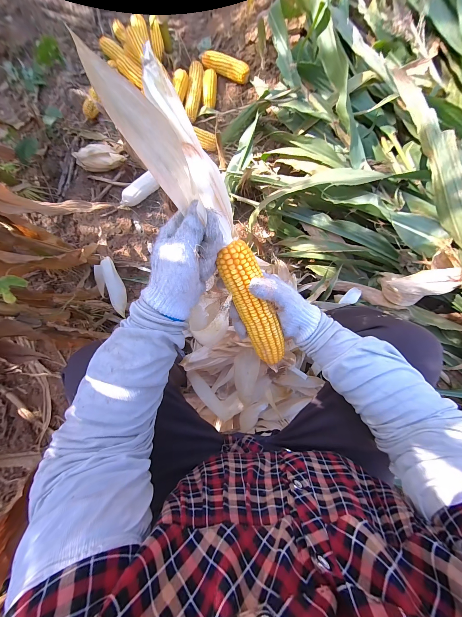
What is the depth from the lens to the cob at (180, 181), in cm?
27.1
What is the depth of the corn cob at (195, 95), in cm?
83.3
